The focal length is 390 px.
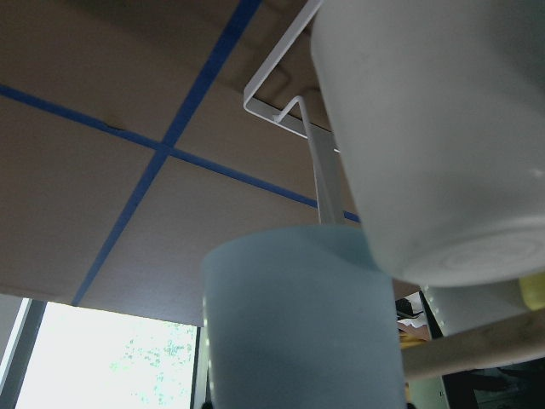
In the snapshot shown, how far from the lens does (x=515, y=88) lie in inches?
3.19

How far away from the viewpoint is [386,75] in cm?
9.9

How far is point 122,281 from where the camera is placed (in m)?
0.510

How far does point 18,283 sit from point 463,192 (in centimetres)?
57.6

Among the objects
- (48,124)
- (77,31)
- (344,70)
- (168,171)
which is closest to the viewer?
(344,70)

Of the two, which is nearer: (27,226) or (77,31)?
(77,31)

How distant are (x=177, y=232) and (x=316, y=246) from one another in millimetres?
324

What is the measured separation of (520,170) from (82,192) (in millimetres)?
346

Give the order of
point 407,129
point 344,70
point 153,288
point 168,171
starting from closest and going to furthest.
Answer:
point 407,129 < point 344,70 < point 168,171 < point 153,288

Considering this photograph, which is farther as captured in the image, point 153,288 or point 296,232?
point 153,288

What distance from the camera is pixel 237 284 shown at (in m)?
0.105

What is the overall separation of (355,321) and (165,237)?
0.342 meters

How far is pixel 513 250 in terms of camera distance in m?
0.095

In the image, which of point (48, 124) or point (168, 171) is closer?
point (48, 124)

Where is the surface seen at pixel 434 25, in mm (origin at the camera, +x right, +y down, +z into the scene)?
(37, -41, 91)

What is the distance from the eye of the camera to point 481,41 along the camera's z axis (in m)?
0.085

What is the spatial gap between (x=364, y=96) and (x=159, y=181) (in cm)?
26.2

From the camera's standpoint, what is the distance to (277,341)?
0.097 m

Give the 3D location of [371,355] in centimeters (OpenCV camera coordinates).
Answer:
(2.6, 4.0, 10.4)

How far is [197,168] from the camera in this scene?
0.322 meters

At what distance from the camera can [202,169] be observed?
1.065 feet

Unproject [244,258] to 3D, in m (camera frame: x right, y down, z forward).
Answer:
(-0.008, 0.015, 0.104)

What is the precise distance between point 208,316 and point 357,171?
62 millimetres
